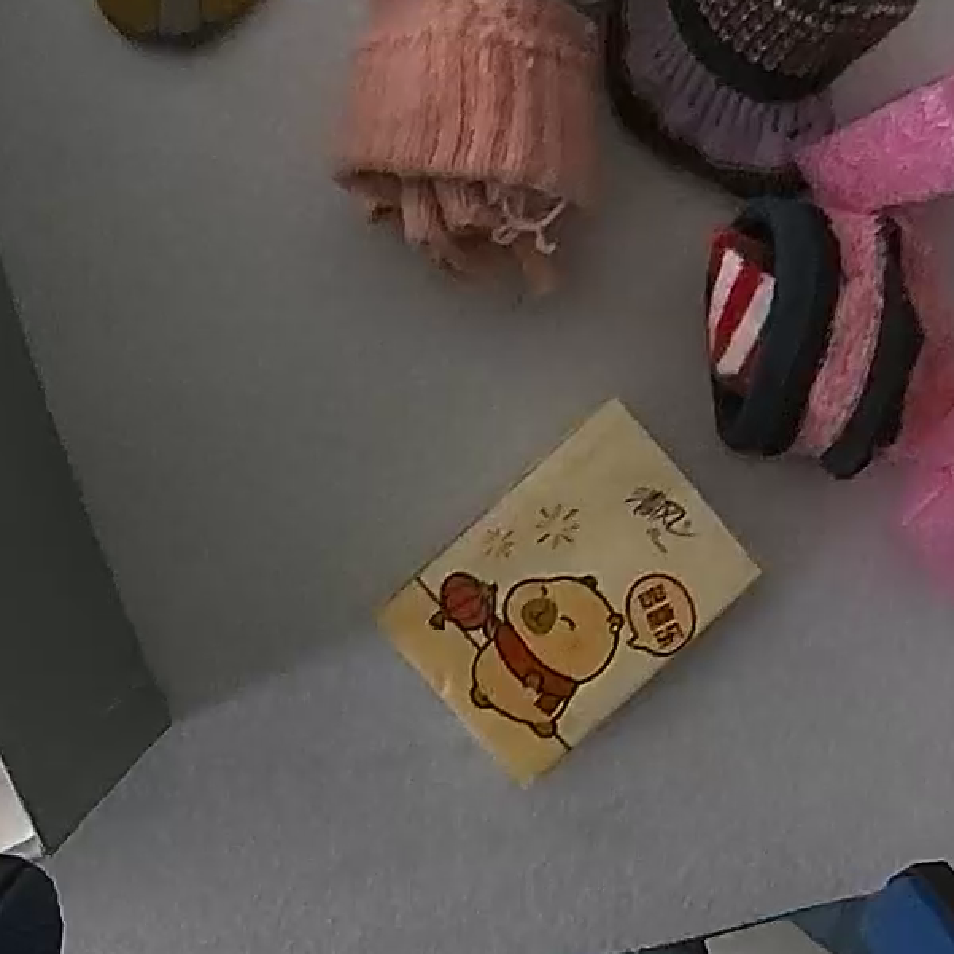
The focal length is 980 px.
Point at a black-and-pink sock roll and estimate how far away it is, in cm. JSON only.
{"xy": [800, 355], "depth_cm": 19.0}
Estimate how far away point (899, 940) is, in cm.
9.9
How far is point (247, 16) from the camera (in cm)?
21.8
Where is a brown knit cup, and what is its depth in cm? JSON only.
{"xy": [770, 5], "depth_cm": 16.5}
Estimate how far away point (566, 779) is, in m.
0.237
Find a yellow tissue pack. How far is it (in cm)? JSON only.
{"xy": [571, 600], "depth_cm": 21.6}
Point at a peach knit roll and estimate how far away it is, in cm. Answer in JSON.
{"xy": [468, 108], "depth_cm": 17.6}
